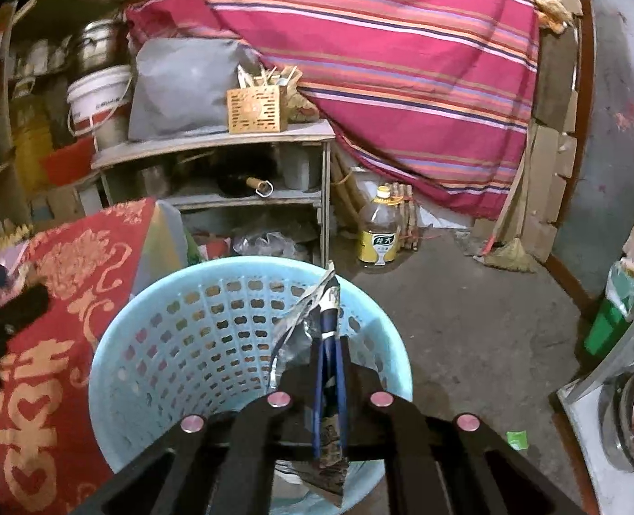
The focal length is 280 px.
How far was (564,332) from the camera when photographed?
0.792m

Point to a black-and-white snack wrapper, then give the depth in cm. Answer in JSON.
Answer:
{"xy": [298, 332], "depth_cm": 13.3}

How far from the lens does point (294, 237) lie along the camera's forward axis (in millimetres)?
1012

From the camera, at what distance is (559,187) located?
97.2cm

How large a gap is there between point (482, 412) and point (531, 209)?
1098mm

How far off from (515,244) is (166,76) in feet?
5.201

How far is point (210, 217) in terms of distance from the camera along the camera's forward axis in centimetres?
103.7

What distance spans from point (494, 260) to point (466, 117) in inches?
26.42

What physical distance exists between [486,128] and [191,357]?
52.05 inches

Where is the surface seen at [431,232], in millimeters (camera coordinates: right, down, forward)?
(597, -134, 1377)

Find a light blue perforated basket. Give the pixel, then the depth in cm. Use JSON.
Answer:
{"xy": [152, 363], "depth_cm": 23.3}

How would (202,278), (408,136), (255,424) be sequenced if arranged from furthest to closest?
(408,136)
(202,278)
(255,424)

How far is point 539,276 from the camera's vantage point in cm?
108.5

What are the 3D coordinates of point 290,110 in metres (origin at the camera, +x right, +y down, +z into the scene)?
(-0.086, -0.457, 0.782)

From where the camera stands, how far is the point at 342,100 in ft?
3.036

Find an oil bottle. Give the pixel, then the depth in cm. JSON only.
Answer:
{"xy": [380, 241], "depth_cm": 102.6}

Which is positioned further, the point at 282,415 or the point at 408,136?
the point at 408,136

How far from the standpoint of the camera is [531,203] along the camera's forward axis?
1.128 meters

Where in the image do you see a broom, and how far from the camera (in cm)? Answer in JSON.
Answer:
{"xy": [507, 245], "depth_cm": 115.6}

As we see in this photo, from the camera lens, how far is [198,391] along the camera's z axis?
0.301 meters

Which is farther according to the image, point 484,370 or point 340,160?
point 340,160
